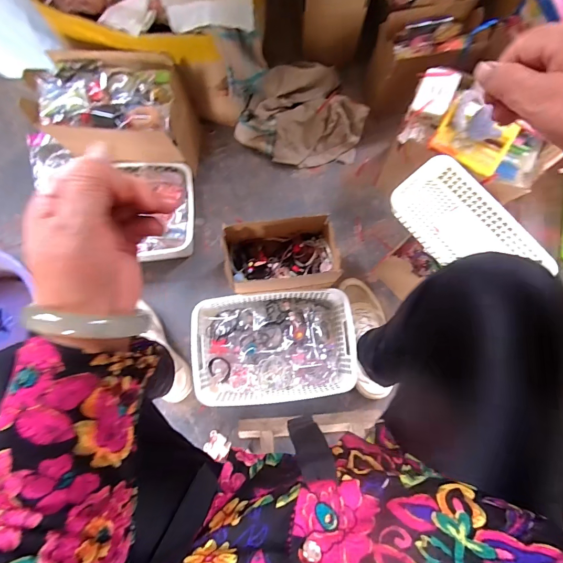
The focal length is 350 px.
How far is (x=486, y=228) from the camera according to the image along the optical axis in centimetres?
60.5

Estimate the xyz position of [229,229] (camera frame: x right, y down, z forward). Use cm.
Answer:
(-9.0, -9.1, 61.8)

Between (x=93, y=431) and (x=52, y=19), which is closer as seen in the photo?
(x=93, y=431)

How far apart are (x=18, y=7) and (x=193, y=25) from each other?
0.399m

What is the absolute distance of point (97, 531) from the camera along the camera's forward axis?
0.233 m

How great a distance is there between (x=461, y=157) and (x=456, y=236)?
0.427 feet

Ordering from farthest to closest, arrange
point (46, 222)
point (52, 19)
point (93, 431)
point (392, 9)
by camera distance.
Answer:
point (392, 9) → point (52, 19) → point (93, 431) → point (46, 222)

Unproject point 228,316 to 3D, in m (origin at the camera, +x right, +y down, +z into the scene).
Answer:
(-0.107, 0.070, 0.717)

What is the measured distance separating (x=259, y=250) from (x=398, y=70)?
18.36 inches

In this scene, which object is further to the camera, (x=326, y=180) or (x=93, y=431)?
(x=326, y=180)

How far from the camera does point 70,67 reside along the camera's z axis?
61.5 cm

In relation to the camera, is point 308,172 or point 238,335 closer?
point 238,335

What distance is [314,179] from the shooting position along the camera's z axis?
2.738 feet

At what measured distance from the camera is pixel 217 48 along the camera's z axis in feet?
1.969

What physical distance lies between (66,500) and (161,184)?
60.3 centimetres

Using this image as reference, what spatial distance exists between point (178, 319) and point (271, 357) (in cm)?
22.2

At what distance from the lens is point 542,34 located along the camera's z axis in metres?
0.224

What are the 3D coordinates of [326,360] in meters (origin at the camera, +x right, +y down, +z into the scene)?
(0.091, 0.158, 0.715)

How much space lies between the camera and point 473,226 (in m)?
0.609

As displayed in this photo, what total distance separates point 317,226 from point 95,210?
49.3 centimetres

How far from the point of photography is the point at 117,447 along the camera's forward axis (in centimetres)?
24.6

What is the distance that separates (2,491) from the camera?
211 millimetres

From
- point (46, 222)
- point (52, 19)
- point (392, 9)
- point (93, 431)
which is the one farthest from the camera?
point (392, 9)
